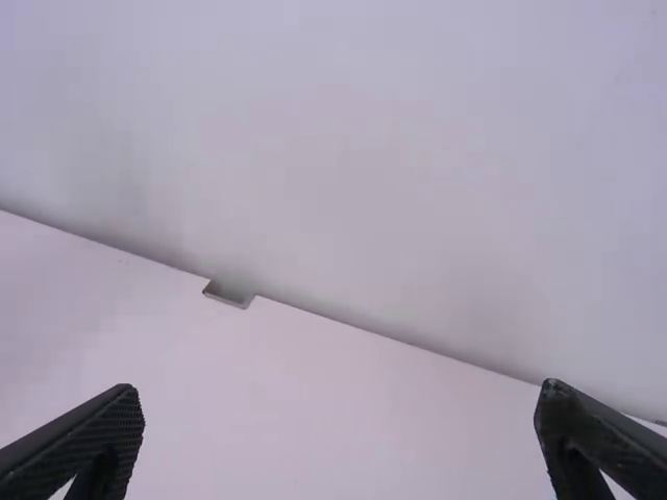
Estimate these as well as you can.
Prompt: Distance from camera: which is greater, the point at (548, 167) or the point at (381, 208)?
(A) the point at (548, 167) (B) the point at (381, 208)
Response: B

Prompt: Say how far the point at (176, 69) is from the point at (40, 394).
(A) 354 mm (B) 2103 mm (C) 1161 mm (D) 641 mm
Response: A

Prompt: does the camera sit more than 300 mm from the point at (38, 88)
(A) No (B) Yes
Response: B

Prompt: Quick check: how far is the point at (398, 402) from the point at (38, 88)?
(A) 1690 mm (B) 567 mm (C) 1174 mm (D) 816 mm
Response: B

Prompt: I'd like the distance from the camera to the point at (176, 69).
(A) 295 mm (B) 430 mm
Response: B

